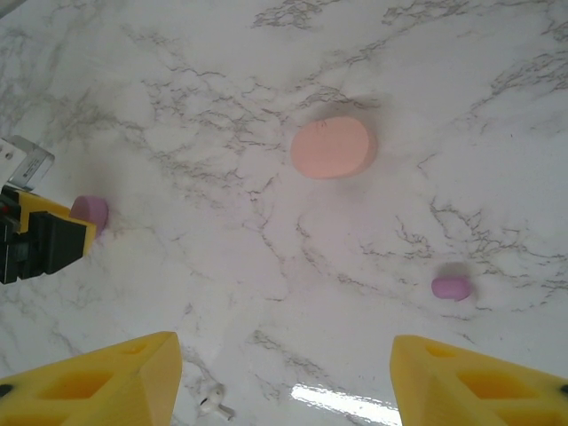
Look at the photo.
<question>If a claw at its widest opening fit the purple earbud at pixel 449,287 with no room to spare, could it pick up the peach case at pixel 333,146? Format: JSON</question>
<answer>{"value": "no"}</answer>
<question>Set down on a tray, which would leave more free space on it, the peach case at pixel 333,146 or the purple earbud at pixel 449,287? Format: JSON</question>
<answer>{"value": "the purple earbud"}</answer>
